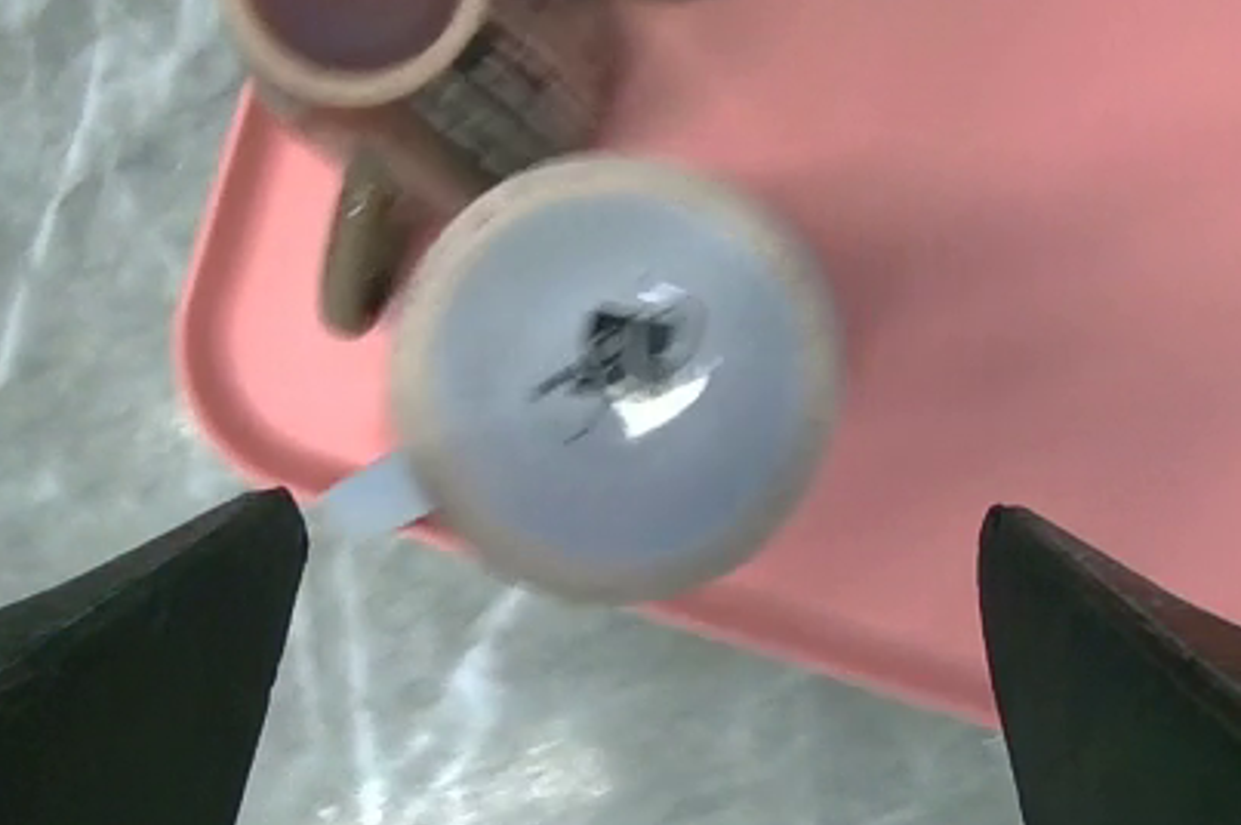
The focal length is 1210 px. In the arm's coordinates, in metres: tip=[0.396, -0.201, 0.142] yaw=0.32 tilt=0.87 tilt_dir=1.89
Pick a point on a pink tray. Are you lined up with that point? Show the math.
Pink tray: at (1211, 124)
Spot straight below the gripper: (642, 503)
Offset right in the image ≈ 0.122 m
Offset up in the image ≈ 0.076 m
Image right, in the arm's axes = (cos(yaw), sin(yaw)) = (cos(0.32), sin(0.32)) = (0.949, 0.315)
Image up, in the arm's axes = (-sin(yaw), cos(yaw)) = (-0.315, 0.949)
Move = offset right × image right + offset up × image up = 0.122 × (0.949, 0.315) + 0.076 × (-0.315, 0.949) = (0.092, 0.111) m
Goal = tip + move = (0.396, -0.201) + (0.092, 0.111) = (0.488, -0.090) m
Distance to move = √(0.092² + 0.111²) = 0.144 m
Lined up (within 0.02 m)? 0.144 ≥ 0.02, so no
